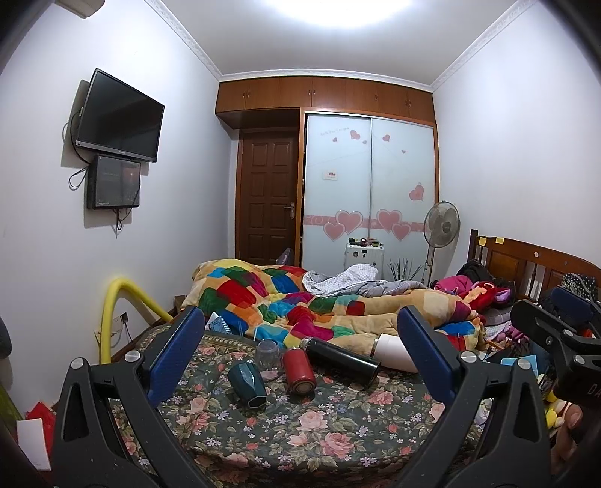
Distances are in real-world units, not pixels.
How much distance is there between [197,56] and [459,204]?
116.28 inches

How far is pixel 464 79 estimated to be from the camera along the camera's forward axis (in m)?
1.321

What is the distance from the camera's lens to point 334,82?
83.71 inches

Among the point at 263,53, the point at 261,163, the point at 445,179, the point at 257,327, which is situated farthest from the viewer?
the point at 261,163

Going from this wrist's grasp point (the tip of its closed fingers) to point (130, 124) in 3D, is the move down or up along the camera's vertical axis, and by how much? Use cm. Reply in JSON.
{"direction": "up", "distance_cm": 74.4}

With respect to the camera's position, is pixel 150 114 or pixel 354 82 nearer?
pixel 150 114

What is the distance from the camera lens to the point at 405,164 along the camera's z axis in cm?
224.0

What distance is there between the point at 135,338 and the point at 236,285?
996 millimetres

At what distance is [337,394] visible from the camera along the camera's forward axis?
1.396 feet

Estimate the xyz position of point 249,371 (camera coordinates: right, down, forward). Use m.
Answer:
(-0.108, 0.270, 0.418)

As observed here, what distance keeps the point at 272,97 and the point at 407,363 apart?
104.71 inches

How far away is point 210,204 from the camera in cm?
249.3

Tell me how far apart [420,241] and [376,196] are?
70.9cm

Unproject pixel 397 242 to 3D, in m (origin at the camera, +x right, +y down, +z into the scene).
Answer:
(1.043, 0.002, 2.354)

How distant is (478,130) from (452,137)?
0.499 m

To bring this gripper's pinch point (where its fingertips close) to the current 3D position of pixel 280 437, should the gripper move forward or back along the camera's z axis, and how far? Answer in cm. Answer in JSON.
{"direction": "forward", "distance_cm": 17.9}

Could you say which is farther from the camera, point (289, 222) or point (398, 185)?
point (289, 222)

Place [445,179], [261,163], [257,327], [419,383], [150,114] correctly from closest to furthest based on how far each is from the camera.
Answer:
[419,383]
[257,327]
[150,114]
[445,179]
[261,163]

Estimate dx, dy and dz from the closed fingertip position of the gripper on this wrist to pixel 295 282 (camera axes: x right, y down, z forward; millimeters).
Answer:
(-34, 192, 1170)

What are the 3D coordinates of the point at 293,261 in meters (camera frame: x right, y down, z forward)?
(-0.100, 0.236, 2.773)

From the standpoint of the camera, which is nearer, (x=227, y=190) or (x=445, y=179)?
(x=445, y=179)

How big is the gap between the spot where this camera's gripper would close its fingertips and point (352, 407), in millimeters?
415

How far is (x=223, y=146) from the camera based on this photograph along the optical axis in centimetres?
266.7

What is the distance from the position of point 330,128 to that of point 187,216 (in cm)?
171.8

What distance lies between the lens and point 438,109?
1987 mm

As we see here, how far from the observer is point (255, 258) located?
3.134 m

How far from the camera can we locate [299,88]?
2.169m
